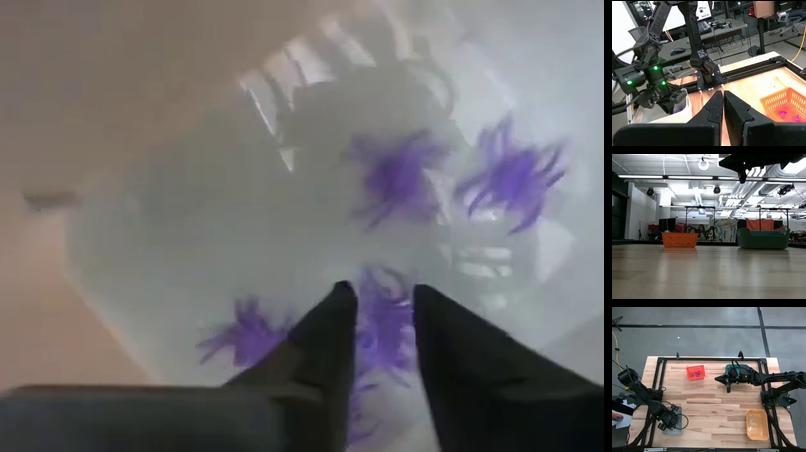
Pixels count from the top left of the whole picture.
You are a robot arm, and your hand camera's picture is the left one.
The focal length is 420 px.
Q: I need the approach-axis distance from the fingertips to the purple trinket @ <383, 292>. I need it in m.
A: approx. 0.026m
